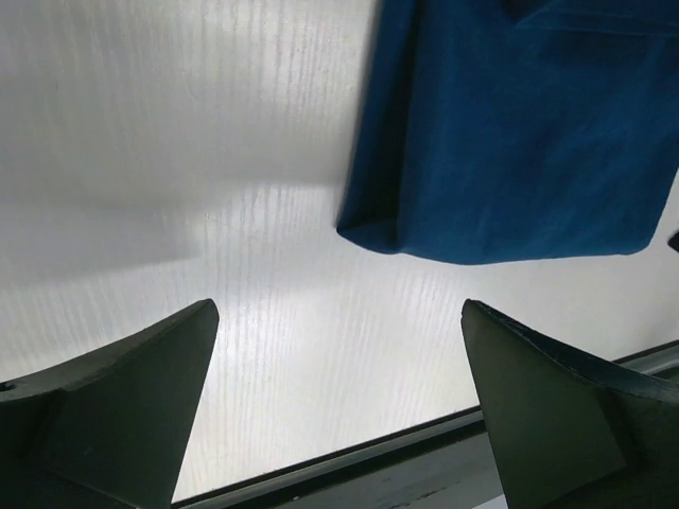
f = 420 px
<question>What is the Euclidean distance between pixel column 386, row 278 and pixel column 568, row 224? (Unit: millimetres)</question>
<answer>around 109 millimetres</answer>
<question>Where along the depth axis is pixel column 590, row 172, counting from the camera? (Unit: millimetres)</question>
<answer>around 223 millimetres</answer>
<question>How far from the camera would you say pixel column 568, row 224 is? (Unit: millimetres)</question>
<answer>around 233 millimetres</answer>
<question>Of the two, pixel column 386, row 278 and pixel column 640, row 267, which is closest to the camera?</question>
<answer>pixel column 386, row 278</answer>
